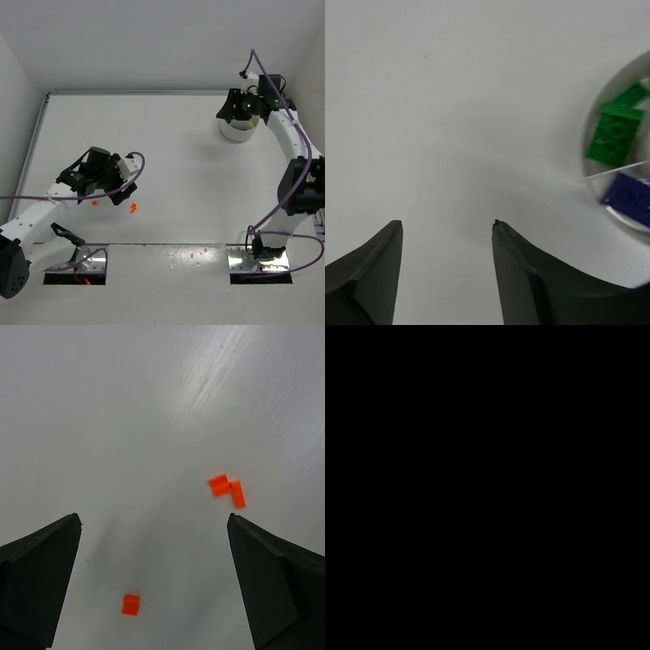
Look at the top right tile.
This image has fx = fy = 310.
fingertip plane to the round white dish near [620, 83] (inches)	5
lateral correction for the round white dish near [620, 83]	right
